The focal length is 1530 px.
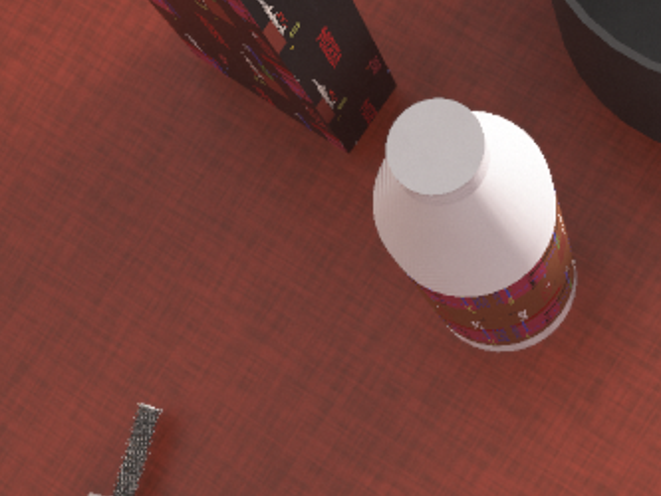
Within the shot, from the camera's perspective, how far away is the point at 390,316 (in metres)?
0.66

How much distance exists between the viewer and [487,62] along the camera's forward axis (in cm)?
67.2

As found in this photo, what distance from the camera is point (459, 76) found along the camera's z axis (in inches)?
26.49

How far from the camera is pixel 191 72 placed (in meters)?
0.70

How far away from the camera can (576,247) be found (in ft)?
2.12

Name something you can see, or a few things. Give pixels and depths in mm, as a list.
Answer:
- bolt [132, 467]: 645 mm
- bottle [475, 225]: 489 mm

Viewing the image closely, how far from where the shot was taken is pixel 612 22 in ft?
2.16
